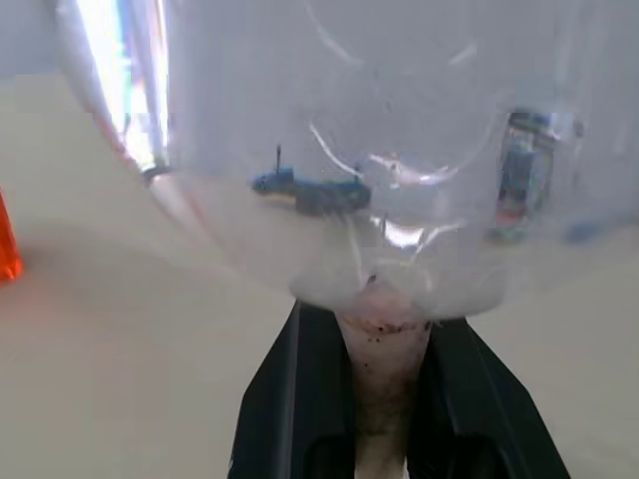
Guess how far the point at (414,390) is from the lens.
A. 5 cm
B. 3 cm
C. 2 cm
D. 7 cm
D
Could you check if the point at (521,397) is closer to the camera than 10 cm?
A. No
B. Yes
B
whats closer to the camera the point at (336,364) or the point at (6,280)
A. the point at (336,364)
B. the point at (6,280)
A
How far is the point at (336,364) from the point at (6,280)?
A. 15 cm
B. 6 cm
C. 9 cm
D. 24 cm
D
Estimate the distance from the camera to the point at (412,339).
A. 6 cm
B. 10 cm
A
depth from camera for the point at (320,345)
A. 10 cm
B. 7 cm
B
